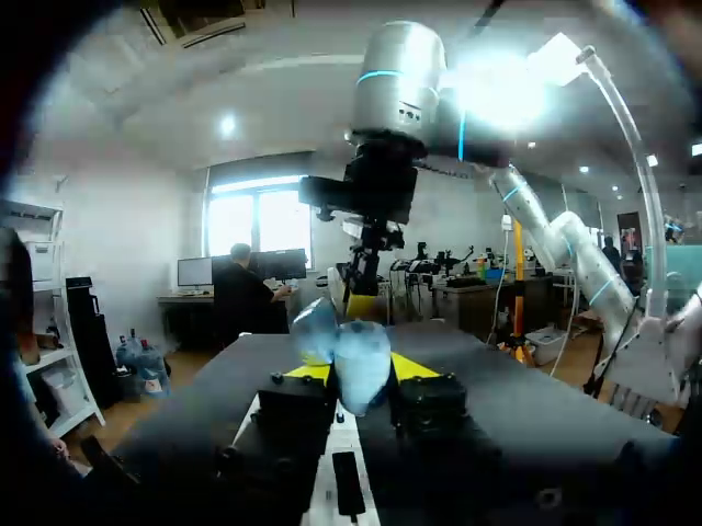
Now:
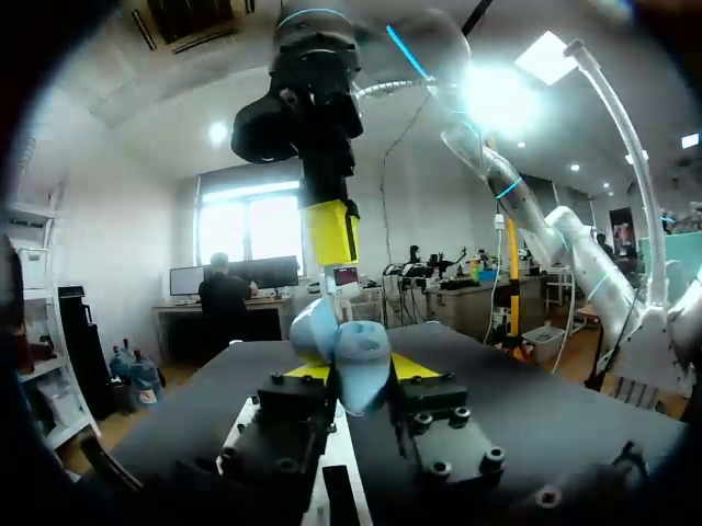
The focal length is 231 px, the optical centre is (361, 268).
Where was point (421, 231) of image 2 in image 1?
[430, 228]
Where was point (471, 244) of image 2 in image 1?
[478, 243]
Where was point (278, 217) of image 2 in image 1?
[287, 210]
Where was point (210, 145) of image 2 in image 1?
[219, 137]
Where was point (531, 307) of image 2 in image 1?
[535, 307]
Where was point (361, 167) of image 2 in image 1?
hidden
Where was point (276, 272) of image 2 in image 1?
[284, 264]
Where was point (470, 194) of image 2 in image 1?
[478, 194]
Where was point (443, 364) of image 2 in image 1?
[444, 364]
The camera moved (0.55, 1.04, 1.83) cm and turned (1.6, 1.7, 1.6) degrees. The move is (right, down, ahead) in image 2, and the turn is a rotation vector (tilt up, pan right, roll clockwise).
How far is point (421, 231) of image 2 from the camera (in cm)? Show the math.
In image 1: (430, 228)
Lens distortion: small
Corrected for the turn = (430, 228) rotated by (-1.6, -1.7, -1.6) degrees = (421, 233)
Disparity in y = 233 - 231 = 2 px, too small to triangulate
Depth by eye ≈ 295.6 cm
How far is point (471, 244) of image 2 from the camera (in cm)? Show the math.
In image 1: (478, 243)
Lens distortion: too large to triangulate
Depth by eye ≈ 301.7 cm
